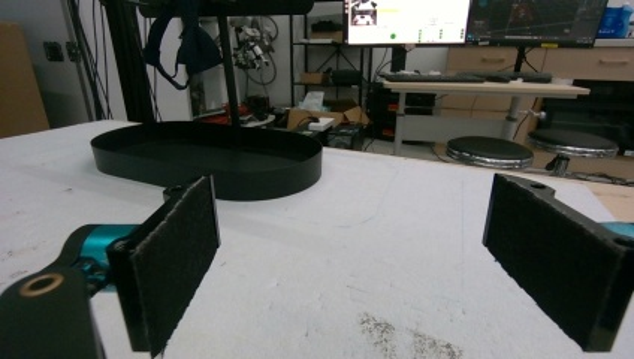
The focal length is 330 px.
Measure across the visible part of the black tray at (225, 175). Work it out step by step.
Physical span ≈ 25.3 cm
Edges: (94, 149), (320, 171)
Span in the image = sqrt((320 - 94)^2 + (171 - 149)^2) = 227 px
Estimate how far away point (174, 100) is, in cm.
210.4
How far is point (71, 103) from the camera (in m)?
1.961
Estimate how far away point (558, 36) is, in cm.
147.3
